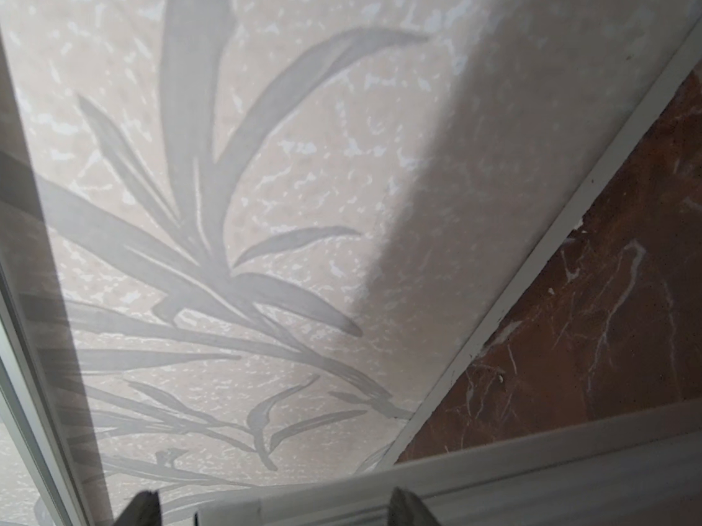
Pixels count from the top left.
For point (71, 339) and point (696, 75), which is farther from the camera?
Point (71, 339)

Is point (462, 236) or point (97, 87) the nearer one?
Point (97, 87)

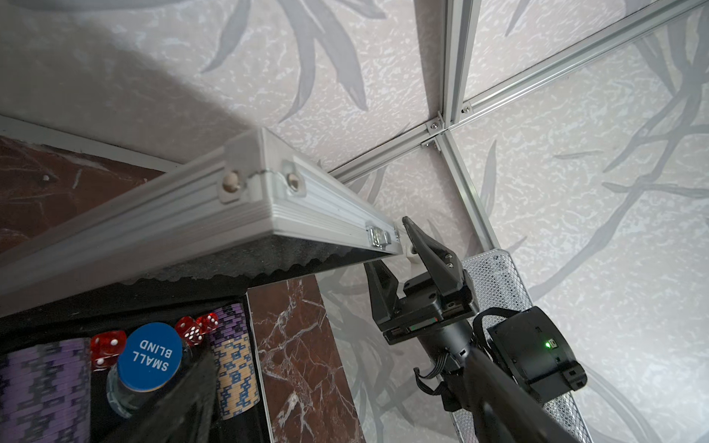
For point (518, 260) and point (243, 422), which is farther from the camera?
Point (518, 260)

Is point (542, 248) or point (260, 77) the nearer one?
Point (260, 77)

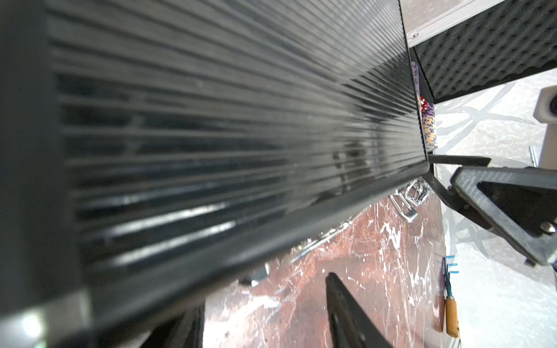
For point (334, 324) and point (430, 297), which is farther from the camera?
Point (430, 297)

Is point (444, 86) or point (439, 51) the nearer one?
Point (439, 51)

